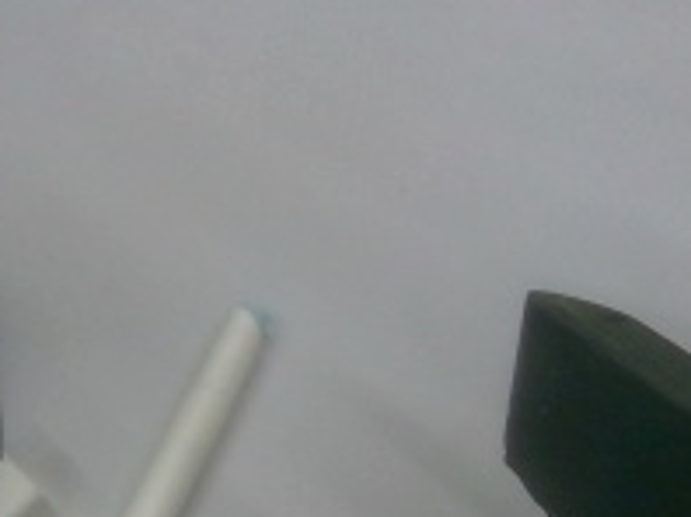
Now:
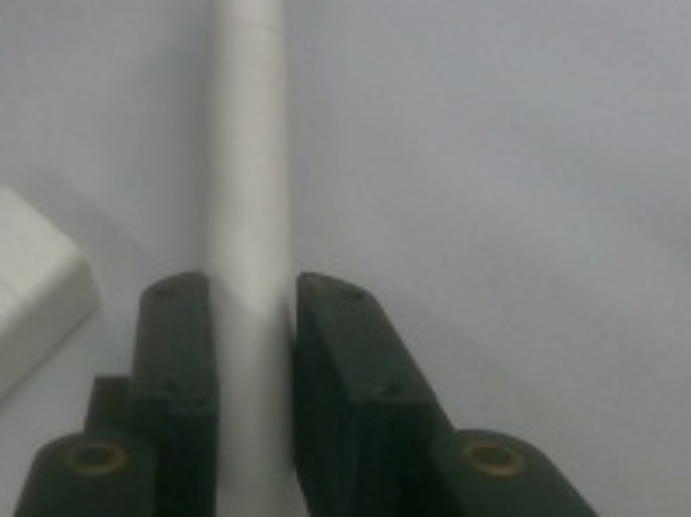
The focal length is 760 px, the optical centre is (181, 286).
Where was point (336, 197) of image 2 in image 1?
[219, 445]
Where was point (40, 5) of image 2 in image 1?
[40, 314]
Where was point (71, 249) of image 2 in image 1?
[32, 489]
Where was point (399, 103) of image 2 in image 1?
[265, 378]
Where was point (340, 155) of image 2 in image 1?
[223, 416]
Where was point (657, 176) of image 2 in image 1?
[435, 427]
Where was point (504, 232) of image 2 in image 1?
[327, 469]
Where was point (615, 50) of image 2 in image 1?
[414, 337]
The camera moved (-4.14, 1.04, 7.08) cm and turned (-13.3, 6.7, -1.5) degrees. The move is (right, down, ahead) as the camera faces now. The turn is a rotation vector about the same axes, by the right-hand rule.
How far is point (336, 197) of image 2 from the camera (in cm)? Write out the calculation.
Match in image 1: (219, 445)
Lens distortion: small
Corrected for the turn = (219, 445) rotated by (13.3, -6.7, 1.5) degrees = (128, 266)
Shift in x = 128 − 336 = -208 px
Pixels from centre = 128 − 181 = -53 px
Depth = (focal length × move right − pixels from centre × move ahead) ÷ shift = (760 × (-4.14) − (-53) × 7.08) ÷ (-208) = (-3146.4 − (-375.24)) ÷ (-208) = -2771.16 ÷ (-208) = 13.3 cm
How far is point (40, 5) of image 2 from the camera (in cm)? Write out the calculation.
Match in image 1: (40, 314)
Lens distortion: small
Corrected for the turn = (40, 314) rotated by (13.3, -6.7, 1.5) degrees = (-57, 128)
Shift in y = 128 − 5 = 123 px
Pixels from centre = 128 − 286 = -158 px
Depth = (focal length × move down − pixels from centre × move ahead) ÷ shift = (760 × 1.04 − (-158) × 7.08) ÷ 123 = (790.4 − (-1118.64)) ÷ 123 = 1909.04 ÷ 123 = 15.5 cm
